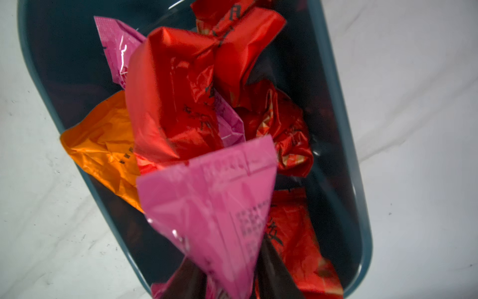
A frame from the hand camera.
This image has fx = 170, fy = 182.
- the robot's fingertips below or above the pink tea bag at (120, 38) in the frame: below
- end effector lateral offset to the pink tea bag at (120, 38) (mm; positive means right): -73
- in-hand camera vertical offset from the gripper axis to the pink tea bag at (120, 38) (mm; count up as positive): +99
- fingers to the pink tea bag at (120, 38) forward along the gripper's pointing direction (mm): 60
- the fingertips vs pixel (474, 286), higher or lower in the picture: higher
